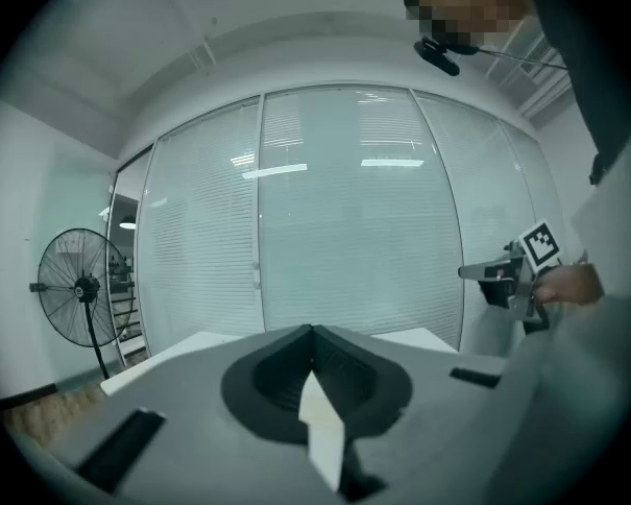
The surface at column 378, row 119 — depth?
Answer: The camera is 746 millimetres from the surface at column 378, row 119.
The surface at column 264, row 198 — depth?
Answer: The camera is 761 millimetres from the surface at column 264, row 198.
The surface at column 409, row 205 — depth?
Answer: The camera is 713 millimetres from the surface at column 409, row 205.
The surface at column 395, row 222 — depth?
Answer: The camera is 713 millimetres from the surface at column 395, row 222.
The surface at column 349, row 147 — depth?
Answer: The camera is 746 millimetres from the surface at column 349, row 147.
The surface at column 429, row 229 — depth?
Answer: The camera is 701 millimetres from the surface at column 429, row 229.
